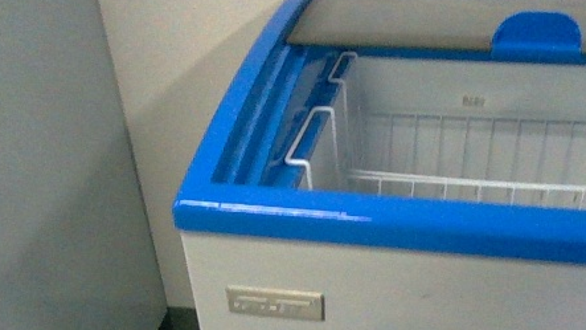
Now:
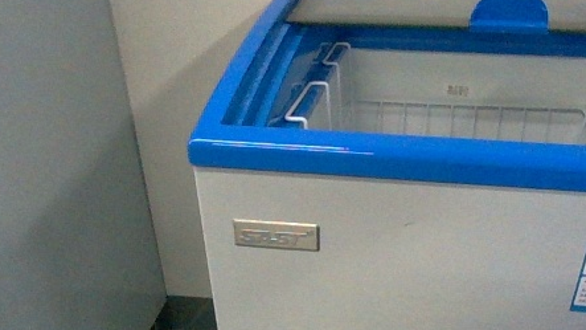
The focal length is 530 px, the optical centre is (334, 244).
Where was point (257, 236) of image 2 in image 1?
[254, 304]
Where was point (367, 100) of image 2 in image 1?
[375, 111]
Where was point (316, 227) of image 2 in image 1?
[321, 296]
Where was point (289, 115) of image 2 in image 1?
[289, 158]
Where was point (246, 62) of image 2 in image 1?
[241, 98]
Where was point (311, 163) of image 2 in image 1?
[314, 231]
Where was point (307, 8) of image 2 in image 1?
[310, 25]
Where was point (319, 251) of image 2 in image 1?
[324, 321]
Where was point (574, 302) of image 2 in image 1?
out of view
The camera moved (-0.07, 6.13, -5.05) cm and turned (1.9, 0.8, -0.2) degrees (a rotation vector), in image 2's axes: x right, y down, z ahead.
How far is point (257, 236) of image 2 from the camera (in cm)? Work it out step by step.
In image 1: (254, 304)
Lens distortion: small
Corrected for the turn = (254, 304) rotated by (-1.9, -0.8, 0.2) degrees = (246, 322)
Shift in y = 322 − 236 = 86 px
Pixels from centre = 322 − 244 = 78 px
Depth = (focal length × move down − pixels from centre × move ahead) ÷ shift = (530 × 6.13 − 78 × (-5.05)) ÷ 86 = (3248.9 − (-393.9)) ÷ 86 = 3642.8 ÷ 86 = 42.4 cm
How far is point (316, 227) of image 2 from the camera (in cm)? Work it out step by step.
In image 1: (321, 296)
Lens distortion: small
Corrected for the turn = (321, 296) rotated by (-1.9, -0.8, 0.2) degrees = (313, 314)
Shift in y = 314 − 227 = 87 px
Pixels from centre = 314 − 244 = 70 px
Depth = (focal length × move down − pixels from centre × move ahead) ÷ shift = (530 × 6.13 − 70 × (-5.05)) ÷ 87 = (3248.9 − (-353.5)) ÷ 87 = 3602.4 ÷ 87 = 41.4 cm
